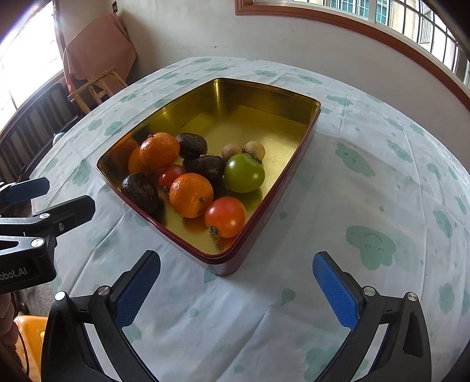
Planning a pinch grasp: is the green tomato narrower than the 8 centimeters finger gap?
Yes

